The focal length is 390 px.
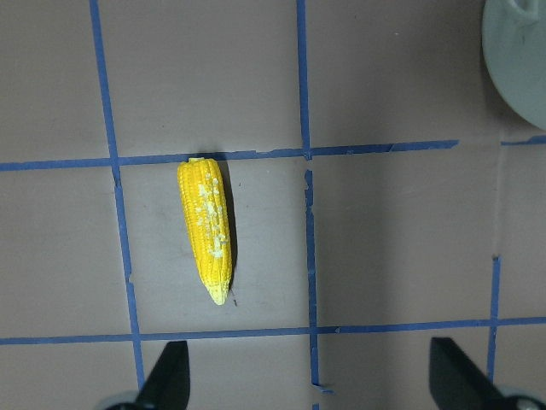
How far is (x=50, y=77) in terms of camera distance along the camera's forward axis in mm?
477

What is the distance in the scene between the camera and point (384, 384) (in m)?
0.551

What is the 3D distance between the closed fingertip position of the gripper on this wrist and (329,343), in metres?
0.407

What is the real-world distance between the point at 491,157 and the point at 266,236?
0.297 m

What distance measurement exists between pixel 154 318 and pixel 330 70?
396 millimetres

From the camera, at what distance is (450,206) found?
1.640 feet

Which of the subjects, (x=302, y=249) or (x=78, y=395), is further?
(x=78, y=395)

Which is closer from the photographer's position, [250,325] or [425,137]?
[425,137]

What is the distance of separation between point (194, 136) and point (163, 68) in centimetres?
8.7

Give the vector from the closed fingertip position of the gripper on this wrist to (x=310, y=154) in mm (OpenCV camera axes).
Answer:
(31, -121, 330)

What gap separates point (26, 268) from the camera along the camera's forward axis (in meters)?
0.527

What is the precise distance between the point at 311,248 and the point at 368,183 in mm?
112

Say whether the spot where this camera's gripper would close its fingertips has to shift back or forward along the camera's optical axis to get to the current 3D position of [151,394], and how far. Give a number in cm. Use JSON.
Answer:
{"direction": "back", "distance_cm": 4.9}

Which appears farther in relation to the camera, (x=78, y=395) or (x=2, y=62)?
(x=78, y=395)

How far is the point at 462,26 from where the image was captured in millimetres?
457

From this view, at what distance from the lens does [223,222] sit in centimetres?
48.1

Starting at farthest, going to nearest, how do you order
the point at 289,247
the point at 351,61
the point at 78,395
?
the point at 78,395, the point at 289,247, the point at 351,61

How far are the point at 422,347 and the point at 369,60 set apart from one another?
383 millimetres

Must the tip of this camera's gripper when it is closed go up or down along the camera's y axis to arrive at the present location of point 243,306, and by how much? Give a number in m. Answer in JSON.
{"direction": "down", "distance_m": 0.079}

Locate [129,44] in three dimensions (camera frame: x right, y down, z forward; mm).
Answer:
(-175, -189, 469)

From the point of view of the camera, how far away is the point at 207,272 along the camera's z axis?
1.613 feet

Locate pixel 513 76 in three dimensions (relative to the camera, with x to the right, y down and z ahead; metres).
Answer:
(0.259, -0.140, 0.431)

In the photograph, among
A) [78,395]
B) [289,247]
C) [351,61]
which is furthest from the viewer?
[78,395]

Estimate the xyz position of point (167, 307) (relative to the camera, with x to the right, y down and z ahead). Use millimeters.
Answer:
(-148, 139, 535)

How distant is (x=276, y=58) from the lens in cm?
46.9

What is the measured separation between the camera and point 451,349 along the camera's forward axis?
0.133 m

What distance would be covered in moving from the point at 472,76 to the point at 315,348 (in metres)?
0.400
